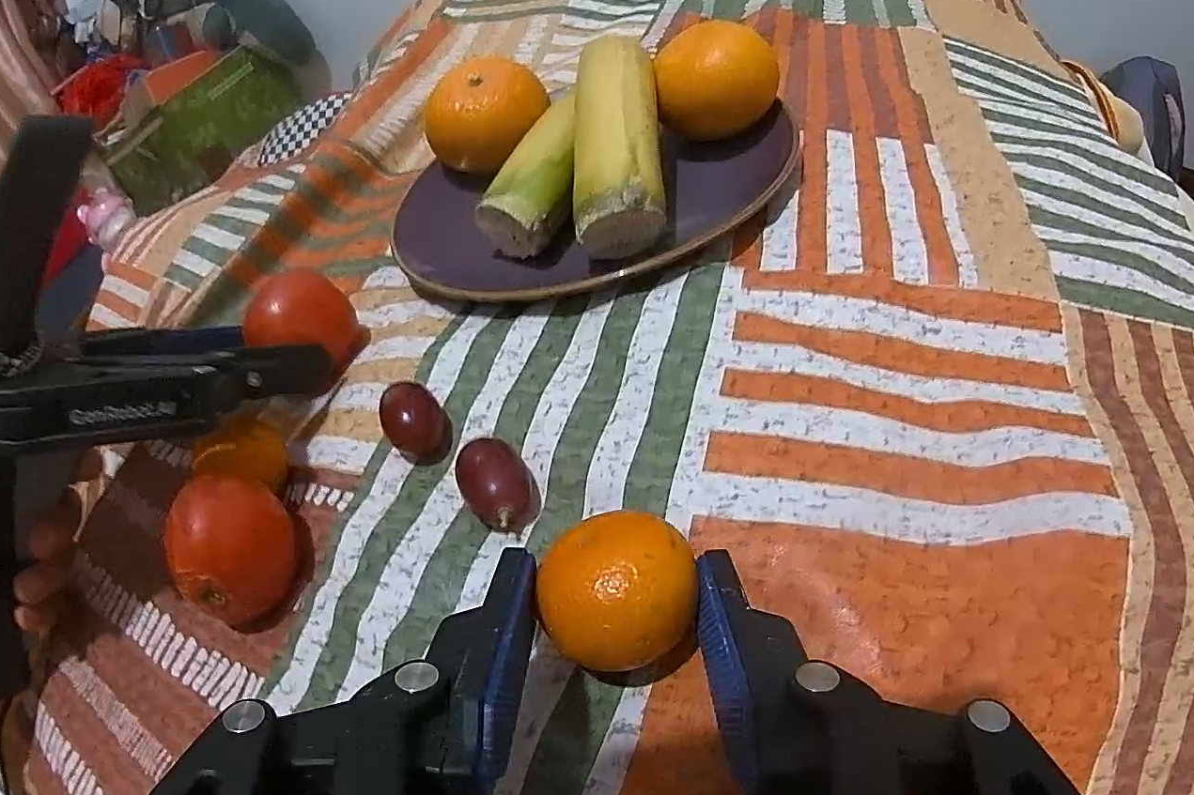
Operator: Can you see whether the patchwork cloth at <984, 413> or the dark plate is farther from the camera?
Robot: the dark plate
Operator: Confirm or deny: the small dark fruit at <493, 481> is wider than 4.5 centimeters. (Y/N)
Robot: N
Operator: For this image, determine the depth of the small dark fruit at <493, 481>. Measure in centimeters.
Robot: 15.1 centimeters
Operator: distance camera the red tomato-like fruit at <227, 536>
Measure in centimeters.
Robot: 13.7 centimeters
